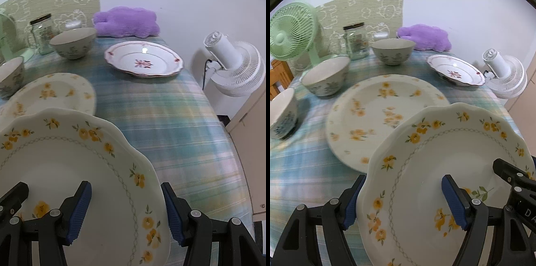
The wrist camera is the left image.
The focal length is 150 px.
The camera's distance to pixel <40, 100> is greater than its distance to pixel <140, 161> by 5.3 in.
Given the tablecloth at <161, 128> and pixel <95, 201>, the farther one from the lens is the tablecloth at <161, 128>.
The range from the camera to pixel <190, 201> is 6.5 in.
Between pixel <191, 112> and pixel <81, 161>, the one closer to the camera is pixel <81, 161>.
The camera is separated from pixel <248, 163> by 35.0 in.
